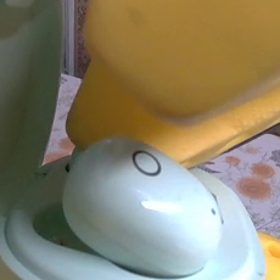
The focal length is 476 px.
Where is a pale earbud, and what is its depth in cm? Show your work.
Pixel: (139, 207)
Opposite edges: (69, 165), (213, 255)
Apparent size = √((213 - 69)² + (255 - 165)²) = 170 px
Real size ≈ 2.1 cm
Distance = focal length × real size / apparent size = 476 × 2.1 / 170 = 5.9 cm
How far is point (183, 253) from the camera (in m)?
0.055
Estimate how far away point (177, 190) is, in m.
0.058
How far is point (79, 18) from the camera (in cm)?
85.2
